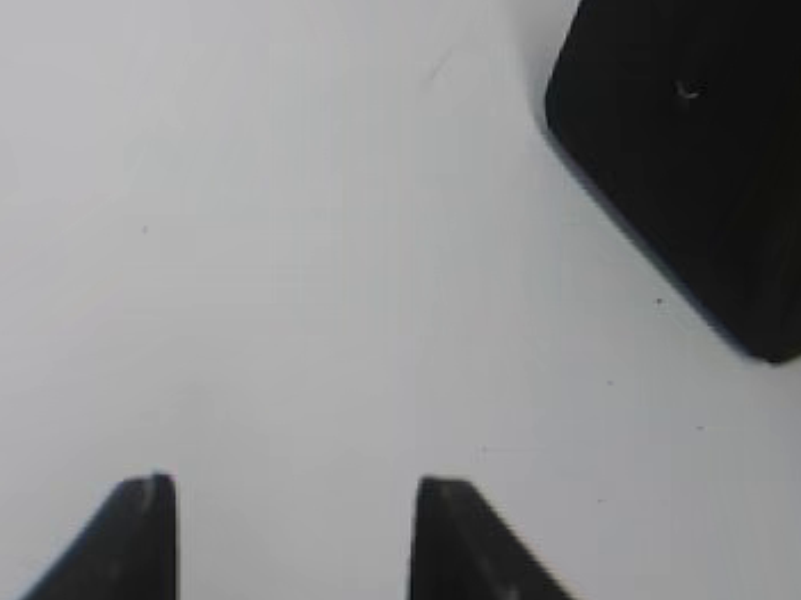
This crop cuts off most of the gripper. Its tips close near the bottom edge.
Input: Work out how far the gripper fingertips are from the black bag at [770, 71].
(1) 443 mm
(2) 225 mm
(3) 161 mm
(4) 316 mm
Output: 4
